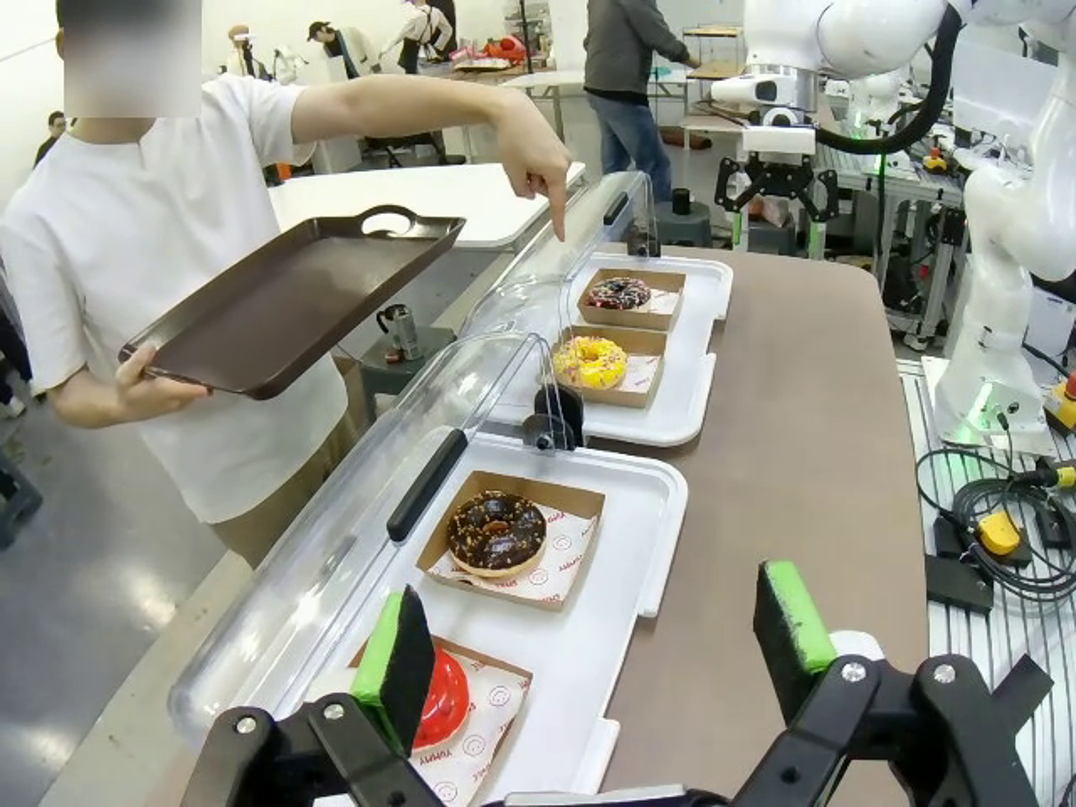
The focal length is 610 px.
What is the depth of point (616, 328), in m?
0.804
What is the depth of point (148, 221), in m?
0.528
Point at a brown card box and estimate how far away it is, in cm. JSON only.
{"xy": [580, 503], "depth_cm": 58.8}
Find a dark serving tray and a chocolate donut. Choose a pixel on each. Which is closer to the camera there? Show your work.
Dark serving tray: at (259, 295), depth ≈ 62.5 cm
Chocolate donut: at (498, 528), depth ≈ 55.6 cm
Depths: 55.6 < 62.5
Answer: chocolate donut
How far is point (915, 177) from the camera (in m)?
1.756
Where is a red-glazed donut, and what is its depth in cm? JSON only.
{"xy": [446, 706], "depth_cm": 41.8}
